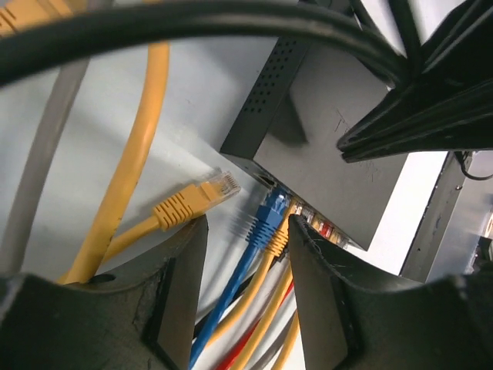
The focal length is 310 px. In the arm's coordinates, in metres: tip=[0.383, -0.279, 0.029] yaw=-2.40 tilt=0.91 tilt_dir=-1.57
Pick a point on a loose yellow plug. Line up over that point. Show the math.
Loose yellow plug: at (202, 196)
Where the gripper would land: (217, 203)
Offset right in the picture: about -0.015 m
Offset up in the picture: about 0.010 m
Picture right, in the arm's axes = (cos(yaw), sin(yaw)) = (cos(-2.40), sin(-2.40)) = (-0.737, -0.675)
Picture up, in the arm's axes = (-sin(yaw), cos(yaw)) = (0.675, -0.737)
Move = offset right * picture right + offset up * picture up = -0.015 * (-0.737, -0.675) + 0.010 * (0.675, -0.737) = (0.018, 0.003) m
Goal = tip + move = (0.383, -0.279) + (0.018, 0.003) = (0.401, -0.276) m
Distance to move = sqrt(0.018^2 + 0.003^2) = 0.018 m
Lined up before the move (within 0.02 m)? 0.018 < 0.02, so yes
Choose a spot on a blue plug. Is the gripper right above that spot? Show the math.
Blue plug: at (269, 210)
Where the gripper would land: (217, 203)
Offset right in the picture: about 0.024 m
Offset up in the picture: about -0.006 m
Picture right, in the arm's axes = (cos(yaw), sin(yaw)) = (cos(-2.40), sin(-2.40)) = (-0.737, -0.675)
Picture up, in the arm's axes = (-sin(yaw), cos(yaw)) = (0.675, -0.737)
Move = offset right * picture right + offset up * picture up = 0.024 * (-0.737, -0.675) + (-0.006) * (0.675, -0.737) = (-0.022, -0.012) m
Goal = tip + move = (0.383, -0.279) + (-0.022, -0.012) = (0.361, -0.291) m
Distance to move = sqrt((-0.022)^2 + (-0.012)^2) = 0.025 m
Lined up (within 0.02 m)? 0.025 >= 0.02, so no
